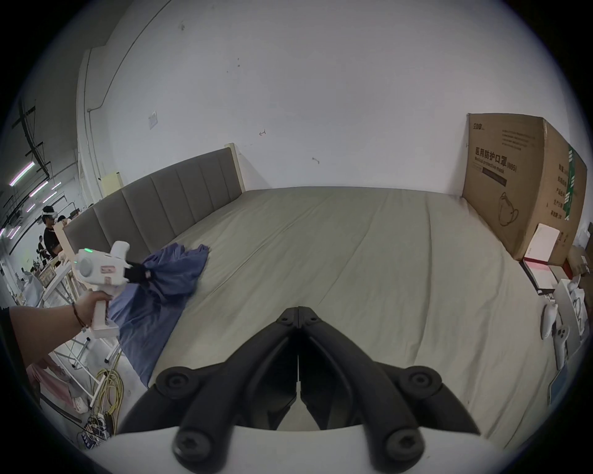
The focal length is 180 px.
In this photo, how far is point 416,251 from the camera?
424 millimetres

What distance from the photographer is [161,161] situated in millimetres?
1503

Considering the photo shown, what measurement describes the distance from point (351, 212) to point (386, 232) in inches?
7.74

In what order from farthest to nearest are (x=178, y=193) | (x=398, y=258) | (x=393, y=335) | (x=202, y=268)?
(x=178, y=193)
(x=202, y=268)
(x=398, y=258)
(x=393, y=335)

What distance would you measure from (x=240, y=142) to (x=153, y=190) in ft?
2.297

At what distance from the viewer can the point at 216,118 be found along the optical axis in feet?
3.380

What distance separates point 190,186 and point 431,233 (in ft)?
3.703

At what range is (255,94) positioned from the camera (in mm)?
856

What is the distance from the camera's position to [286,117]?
89.7 centimetres

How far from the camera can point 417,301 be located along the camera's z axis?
299 millimetres

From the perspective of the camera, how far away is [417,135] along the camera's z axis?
68.7 cm

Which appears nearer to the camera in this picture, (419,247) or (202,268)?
(419,247)

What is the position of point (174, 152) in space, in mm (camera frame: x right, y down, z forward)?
(-1240, -861, 1359)

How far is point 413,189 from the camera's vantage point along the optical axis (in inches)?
33.65

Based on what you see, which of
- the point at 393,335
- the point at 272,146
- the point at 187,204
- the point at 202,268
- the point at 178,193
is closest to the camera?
the point at 393,335

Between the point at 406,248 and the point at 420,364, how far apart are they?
13.10 inches

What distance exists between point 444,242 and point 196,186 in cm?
117.3

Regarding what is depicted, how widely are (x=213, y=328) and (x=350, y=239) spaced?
1.476 feet

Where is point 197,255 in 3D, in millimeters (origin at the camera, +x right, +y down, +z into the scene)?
(-347, 66, 548)

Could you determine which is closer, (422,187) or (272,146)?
(422,187)

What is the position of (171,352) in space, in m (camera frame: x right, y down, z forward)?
(-0.275, 0.253, 0.265)

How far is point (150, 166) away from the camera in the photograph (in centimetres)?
163.3
